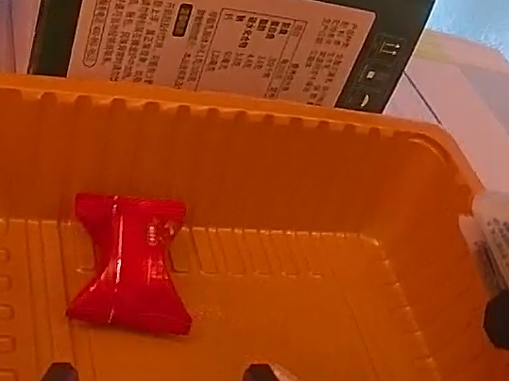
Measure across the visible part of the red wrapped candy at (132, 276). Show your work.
Real size ≈ 5.7 cm
Edge pixels: (128, 330), (138, 197)
Size in pixels = √((138 − 128)² + (330 − 197)²) = 133 px
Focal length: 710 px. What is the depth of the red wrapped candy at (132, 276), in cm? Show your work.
Distance = focal length × real size / size in pixels = 710 × 5.7 / 133 = 30.4 cm
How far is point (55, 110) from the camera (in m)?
0.301
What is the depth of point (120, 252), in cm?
28.9
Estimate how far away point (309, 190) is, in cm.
35.4
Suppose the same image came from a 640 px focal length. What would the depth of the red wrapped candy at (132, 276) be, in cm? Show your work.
Distance = focal length × real size / size in pixels = 640 × 5.7 / 133 = 27.4 cm
